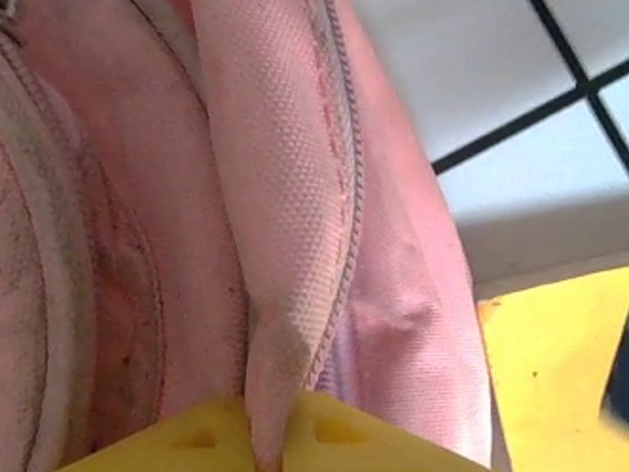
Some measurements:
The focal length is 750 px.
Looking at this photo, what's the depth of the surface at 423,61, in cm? 20.2 cm
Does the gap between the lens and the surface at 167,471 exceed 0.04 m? yes
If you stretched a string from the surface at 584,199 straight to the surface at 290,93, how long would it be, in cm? 13.4 cm
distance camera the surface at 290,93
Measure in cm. 9.4 cm
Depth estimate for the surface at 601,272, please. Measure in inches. 8.1 in
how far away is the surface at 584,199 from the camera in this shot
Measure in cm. 20.5 cm
